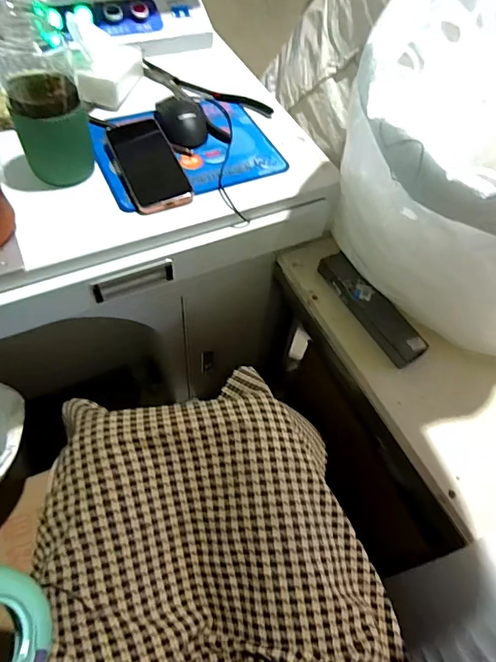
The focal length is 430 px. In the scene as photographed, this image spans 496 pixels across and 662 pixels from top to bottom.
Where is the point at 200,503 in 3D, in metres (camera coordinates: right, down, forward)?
(-0.052, 0.190, 0.470)

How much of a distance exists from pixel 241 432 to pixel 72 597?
223 millimetres

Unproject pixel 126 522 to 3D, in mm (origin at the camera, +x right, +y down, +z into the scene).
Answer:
(-124, 196, 435)

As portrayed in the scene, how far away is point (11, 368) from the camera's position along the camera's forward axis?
90.0cm

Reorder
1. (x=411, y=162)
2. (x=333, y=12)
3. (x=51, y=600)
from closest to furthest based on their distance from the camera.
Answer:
1. (x=411, y=162)
2. (x=51, y=600)
3. (x=333, y=12)

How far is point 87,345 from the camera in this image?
101.8 cm

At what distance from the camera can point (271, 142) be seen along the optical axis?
0.654m

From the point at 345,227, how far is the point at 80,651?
578 millimetres

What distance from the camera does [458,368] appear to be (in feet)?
1.953

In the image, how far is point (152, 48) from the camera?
0.742 metres

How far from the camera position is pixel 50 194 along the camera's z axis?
55.8 cm

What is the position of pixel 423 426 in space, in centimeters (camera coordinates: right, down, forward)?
(22.8, 12.3, 55.2)

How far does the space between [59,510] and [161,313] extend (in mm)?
318

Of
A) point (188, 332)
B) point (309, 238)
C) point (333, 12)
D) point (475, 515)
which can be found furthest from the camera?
point (333, 12)

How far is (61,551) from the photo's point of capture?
420 mm

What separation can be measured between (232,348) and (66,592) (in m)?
0.534

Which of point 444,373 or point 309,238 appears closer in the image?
point 444,373

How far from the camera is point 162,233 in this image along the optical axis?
21.64 inches

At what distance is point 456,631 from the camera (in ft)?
1.624

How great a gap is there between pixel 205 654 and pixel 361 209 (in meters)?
0.517

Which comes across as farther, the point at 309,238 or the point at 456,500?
the point at 309,238

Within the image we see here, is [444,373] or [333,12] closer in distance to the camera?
[444,373]

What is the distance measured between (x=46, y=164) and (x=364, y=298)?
18.31 inches
